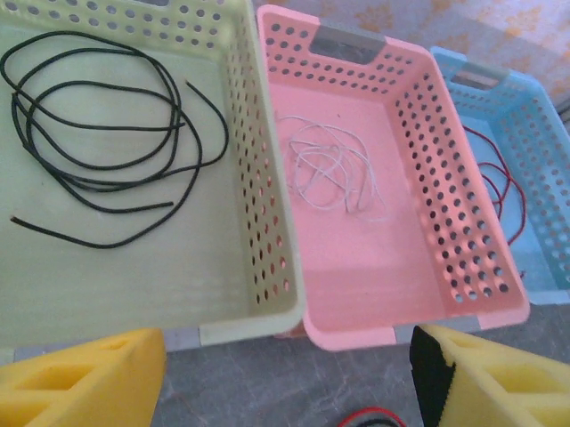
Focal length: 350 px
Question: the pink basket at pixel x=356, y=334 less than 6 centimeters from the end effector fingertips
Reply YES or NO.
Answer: NO.

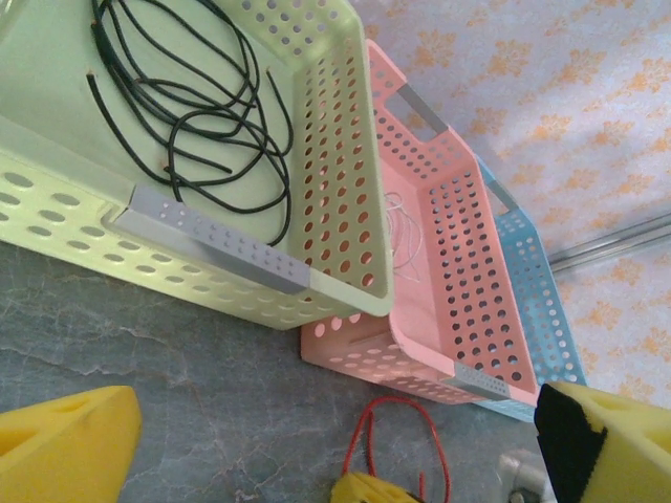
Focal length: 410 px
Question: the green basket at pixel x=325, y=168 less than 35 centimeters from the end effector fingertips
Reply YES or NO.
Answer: YES.

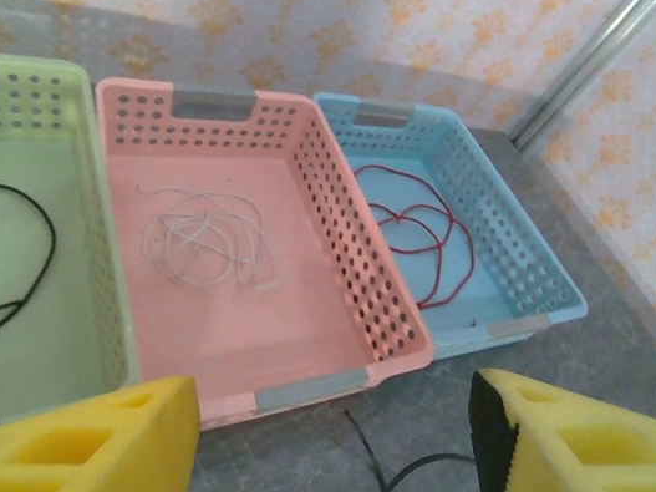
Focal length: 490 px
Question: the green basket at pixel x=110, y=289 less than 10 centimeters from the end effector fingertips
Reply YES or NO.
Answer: NO.

